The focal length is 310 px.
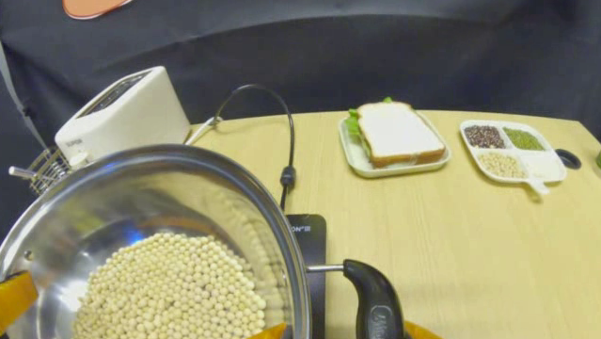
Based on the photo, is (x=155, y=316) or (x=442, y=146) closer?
(x=155, y=316)

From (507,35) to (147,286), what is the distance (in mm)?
772

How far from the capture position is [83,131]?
1.015 ft

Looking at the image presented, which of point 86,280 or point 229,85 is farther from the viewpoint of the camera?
point 229,85

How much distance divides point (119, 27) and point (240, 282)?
0.650 m

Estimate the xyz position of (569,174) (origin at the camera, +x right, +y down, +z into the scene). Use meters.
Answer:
(0.433, -0.011, 0.350)

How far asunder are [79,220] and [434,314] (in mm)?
350

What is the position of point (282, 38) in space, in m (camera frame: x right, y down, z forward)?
(-0.043, -0.304, 0.563)

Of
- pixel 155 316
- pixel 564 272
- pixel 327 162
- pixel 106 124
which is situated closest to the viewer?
pixel 155 316

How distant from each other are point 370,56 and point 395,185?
348 millimetres

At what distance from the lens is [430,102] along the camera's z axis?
2.065 ft

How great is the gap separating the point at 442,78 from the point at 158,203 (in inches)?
24.05

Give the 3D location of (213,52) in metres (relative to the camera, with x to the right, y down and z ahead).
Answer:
(-0.183, -0.280, 0.571)

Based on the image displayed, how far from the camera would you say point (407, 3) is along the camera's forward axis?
1.607 ft

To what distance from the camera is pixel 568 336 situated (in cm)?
17.0

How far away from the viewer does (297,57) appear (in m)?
0.591

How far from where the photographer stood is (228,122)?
576 millimetres

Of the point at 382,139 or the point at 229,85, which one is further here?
the point at 229,85

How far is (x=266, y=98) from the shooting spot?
0.641 meters

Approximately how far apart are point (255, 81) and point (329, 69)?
158 mm

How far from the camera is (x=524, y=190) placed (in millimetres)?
344

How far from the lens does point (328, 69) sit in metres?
0.604

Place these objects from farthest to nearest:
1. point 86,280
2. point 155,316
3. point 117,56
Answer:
1. point 117,56
2. point 86,280
3. point 155,316
